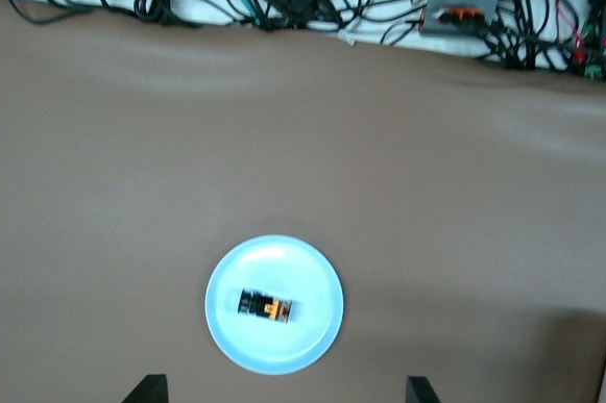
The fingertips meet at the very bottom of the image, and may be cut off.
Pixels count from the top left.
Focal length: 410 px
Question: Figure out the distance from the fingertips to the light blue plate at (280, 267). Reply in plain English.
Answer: approx 15.6in

